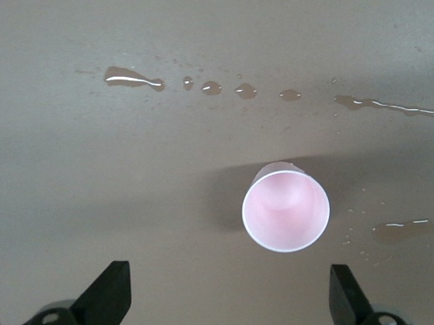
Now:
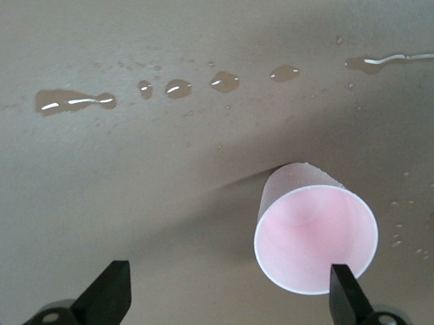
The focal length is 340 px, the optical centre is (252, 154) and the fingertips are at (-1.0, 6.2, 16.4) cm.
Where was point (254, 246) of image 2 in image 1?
[242, 209]
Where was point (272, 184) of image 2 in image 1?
[264, 170]
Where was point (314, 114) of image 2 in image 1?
[305, 129]
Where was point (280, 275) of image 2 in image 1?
[257, 234]
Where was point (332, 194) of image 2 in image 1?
[305, 185]
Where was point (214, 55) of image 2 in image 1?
[243, 70]
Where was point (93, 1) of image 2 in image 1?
[167, 13]
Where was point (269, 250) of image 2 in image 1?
[251, 216]
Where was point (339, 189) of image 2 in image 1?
[312, 180]
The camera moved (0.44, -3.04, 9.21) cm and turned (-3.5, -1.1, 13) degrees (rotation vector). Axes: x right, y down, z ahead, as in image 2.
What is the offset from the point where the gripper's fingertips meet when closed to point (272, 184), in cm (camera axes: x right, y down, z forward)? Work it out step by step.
Same point in image 1: (264, 170)
Lens distortion: small
Without the rotation = (264, 170) rotated by (3.5, 1.1, -13) degrees = (271, 146)
Disparity in y = 146 - 184 = -38 px
Pixels from centre = 146 - 154 = -8 px
Depth = (focal length × move down - pixels from centre × move ahead) / disparity = (340 × (-3.04) - (-8) × 9.21) / (-38) = (-1033.6 - (-73.68)) / (-38) = -959.92 / (-38) = 25.3 cm
Right of the camera = (x - centre x) × depth / focal length = (272 - 252) × 25.3 / 340 = 1.5 cm
Down from the camera = (y - centre y) × depth / focal length = (184 - 154) × 25.3 / 340 = 2.2 cm
Offset = (right, down, depth) - fingertips = (1.5, 2.2, 25.3) - (-1.0, 6.2, 16.4) = (2.5, -4.0, 8.9) cm
If I closed now, would that point be between the fingertips? no
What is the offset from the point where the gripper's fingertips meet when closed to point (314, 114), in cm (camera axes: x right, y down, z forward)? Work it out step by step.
Same point in image 1: (305, 129)
Lens distortion: small
Without the rotation = (305, 129) rotated by (3.5, 1.1, -13) degrees = (303, 96)
Disparity in y = 96 - 114 = -18 px
Pixels from centre = 96 - 154 = -58 px
Depth = (focal length × move down - pixels from centre × move ahead) / disparity = (340 × (-3.04) - (-58) × 9.21) / (-18) = (-1033.6 - (-534.18)) / (-18) = -499.42 / (-18) = 27.7 cm
Right of the camera = (x - centre x) × depth / focal length = (314 - 252) × 27.7 / 340 = 5.1 cm
Down from the camera = (y - centre y) × depth / focal length = (114 - 154) × 27.7 / 340 = -3.3 cm
Offset = (right, down, depth) - fingertips = (5.1, -3.3, 27.7) - (-1.0, 6.2, 16.4) = (6.1, -9.5, 11.3) cm
If I closed now, would that point be between the fingertips? no
